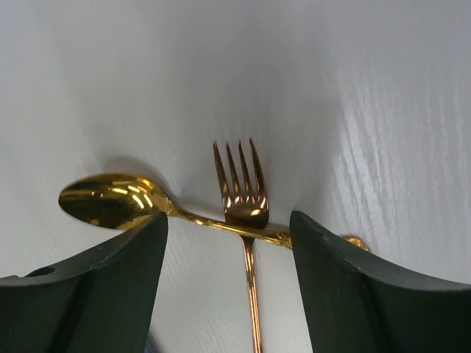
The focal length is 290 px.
Sweeping your gaze from the left side of the picture, which of the copper-gold metal fork @ (247, 212) or the gold metal spoon @ (111, 201) would you notice later?
=> the copper-gold metal fork
Would cropping away the left half of this picture keep the gold metal spoon @ (111, 201) in view?
=> no
